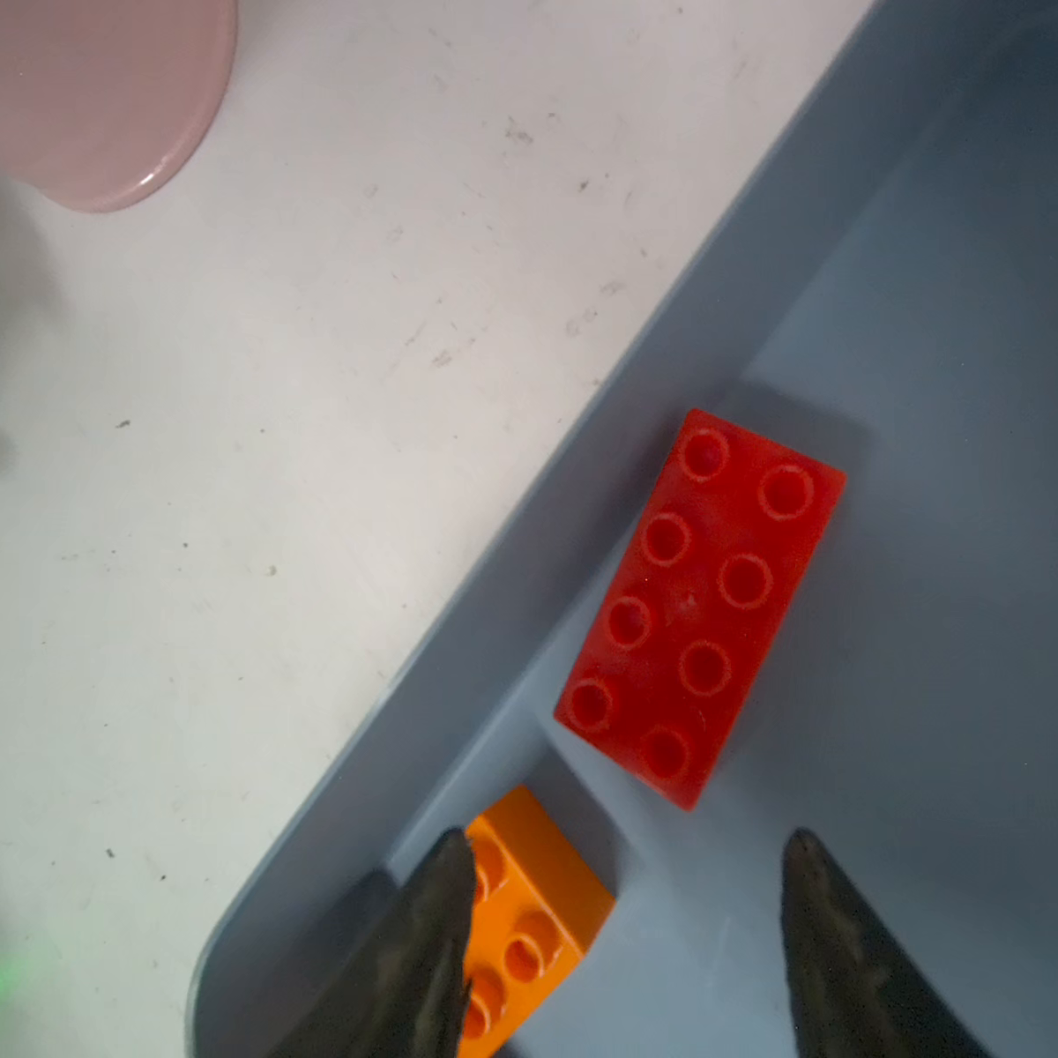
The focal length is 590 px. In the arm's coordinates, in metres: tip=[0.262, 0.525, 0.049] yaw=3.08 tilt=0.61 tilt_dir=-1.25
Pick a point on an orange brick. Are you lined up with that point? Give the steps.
Orange brick: pixel (544, 906)
Going straight down, the gripper lands at: (661, 789)
Error right in the picture ≈ -0.020 m
Error up in the picture ≈ -0.016 m
Picture right, in the arm's axes = (cos(yaw), sin(yaw)) = (cos(3.08), sin(3.08)) = (-0.998, 0.062)
Picture up, in the arm's axes = (-sin(yaw), cos(yaw)) = (-0.062, -0.998)
Move = error right · picture right + error up · picture up = -0.020 · (-0.998, 0.062) + (-0.016) · (-0.062, -0.998) = (0.021, 0.015) m
Goal = tip + move = (0.262, 0.525) + (0.021, 0.015) = (0.283, 0.540) m
Length of the move = √(0.021² + 0.015²) = 0.026 m
Lined up (within 0.02 m)? 0.026 ≥ 0.02, so no
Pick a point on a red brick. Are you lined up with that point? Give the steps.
Red brick: pixel (701, 605)
Going straight down, the gripper lands at: (661, 789)
Error right in the picture ≈ 0.011 m
Error up in the picture ≈ 0.038 m
Picture right, in the arm's axes = (cos(yaw), sin(yaw)) = (cos(3.08), sin(3.08)) = (-0.998, 0.062)
Picture up, in the arm's axes = (-sin(yaw), cos(yaw)) = (-0.062, -0.998)
Move = error right · picture right + error up · picture up = 0.011 · (-0.998, 0.062) + 0.038 · (-0.062, -0.998) = (-0.013, -0.037) m
Goal = tip + move = (0.262, 0.525) + (-0.013, -0.037) = (0.249, 0.488) m
Length of the move = √((-0.013)² + (-0.037)²) = 0.039 m
Lined up (within 0.02 m)? 0.039 ≥ 0.02, so no
